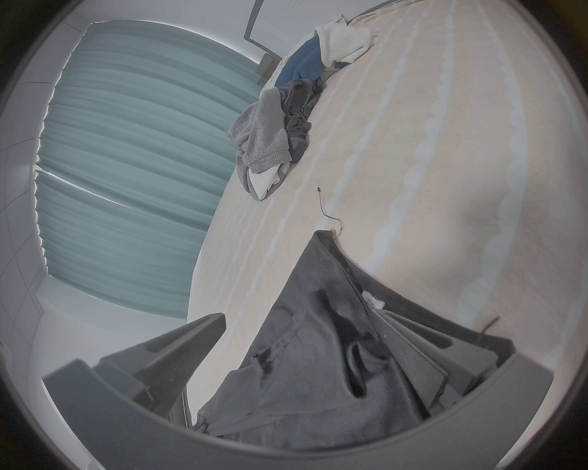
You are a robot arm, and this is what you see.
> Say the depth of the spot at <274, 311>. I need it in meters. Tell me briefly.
Roughly 0.179 metres from the viewpoint.
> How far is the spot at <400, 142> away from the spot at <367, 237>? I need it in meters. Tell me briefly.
Best guess: 0.100 metres.
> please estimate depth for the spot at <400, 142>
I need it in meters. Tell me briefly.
Estimated at 0.122 metres.
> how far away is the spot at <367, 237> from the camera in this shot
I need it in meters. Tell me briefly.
Roughly 0.129 metres.
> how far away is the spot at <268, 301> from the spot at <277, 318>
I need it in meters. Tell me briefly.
About 0.046 metres apart.
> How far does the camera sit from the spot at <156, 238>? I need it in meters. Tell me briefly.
About 1.351 metres from the camera.
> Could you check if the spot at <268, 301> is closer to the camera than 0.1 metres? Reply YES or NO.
NO
